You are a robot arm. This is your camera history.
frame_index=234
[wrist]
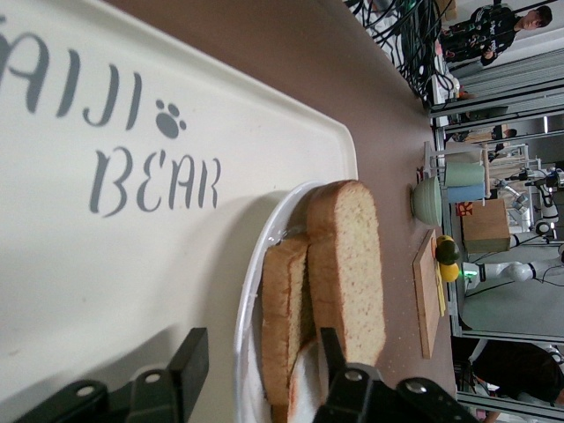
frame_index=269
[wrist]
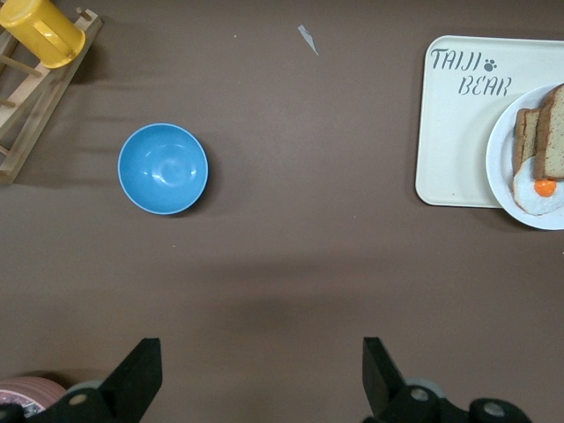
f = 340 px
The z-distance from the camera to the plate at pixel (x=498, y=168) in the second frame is 543 mm.
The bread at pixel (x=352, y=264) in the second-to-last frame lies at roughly 224 mm from the camera.
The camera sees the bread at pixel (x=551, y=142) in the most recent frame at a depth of 495 mm.
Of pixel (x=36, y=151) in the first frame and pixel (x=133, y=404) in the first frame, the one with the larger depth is pixel (x=36, y=151) in the first frame.
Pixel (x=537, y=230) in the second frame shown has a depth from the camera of 559 mm.
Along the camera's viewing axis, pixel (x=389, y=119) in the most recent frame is 546 mm out.
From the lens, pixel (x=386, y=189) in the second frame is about 555 mm away.
